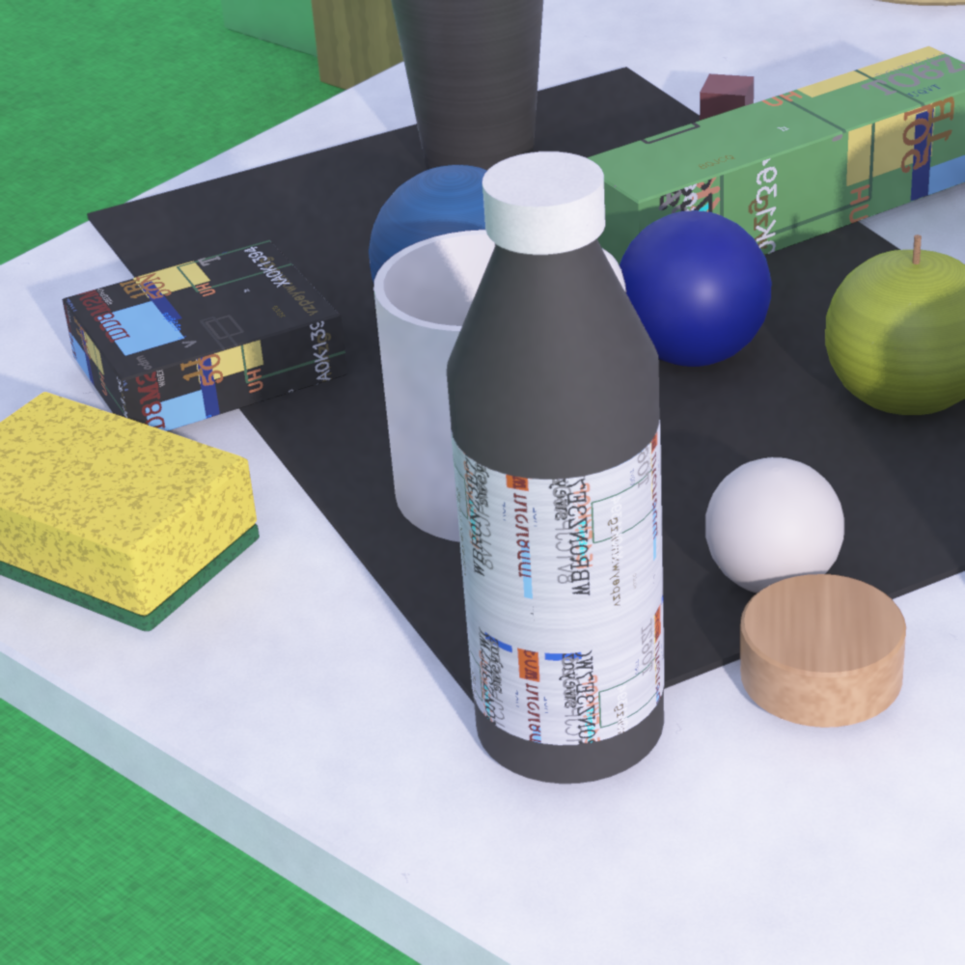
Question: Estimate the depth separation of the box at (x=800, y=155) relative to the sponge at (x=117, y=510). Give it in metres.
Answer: approx. 0.157 meters

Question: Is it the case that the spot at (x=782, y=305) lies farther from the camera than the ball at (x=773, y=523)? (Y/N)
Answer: Y

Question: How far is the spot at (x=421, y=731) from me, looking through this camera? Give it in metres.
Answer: approx. 0.622 meters

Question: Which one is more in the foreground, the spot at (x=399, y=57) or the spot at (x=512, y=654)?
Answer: the spot at (x=512, y=654)

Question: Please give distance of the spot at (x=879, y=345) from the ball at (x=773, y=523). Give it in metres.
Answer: approx. 0.107 meters

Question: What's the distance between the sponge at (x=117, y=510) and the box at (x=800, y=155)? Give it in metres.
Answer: approx. 0.320 meters

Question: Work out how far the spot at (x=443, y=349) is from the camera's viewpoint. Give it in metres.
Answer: approx. 0.652 meters

